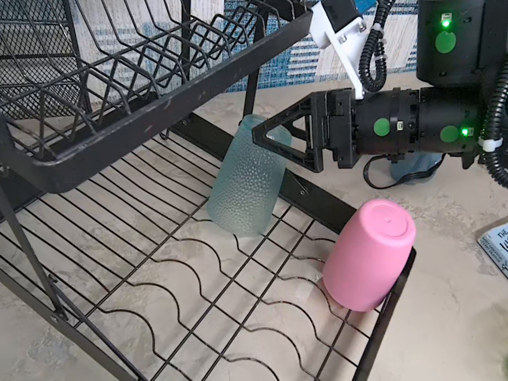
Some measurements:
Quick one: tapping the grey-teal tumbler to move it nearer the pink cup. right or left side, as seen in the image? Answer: Left
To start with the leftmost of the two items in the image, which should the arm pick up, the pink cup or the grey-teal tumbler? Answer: The grey-teal tumbler
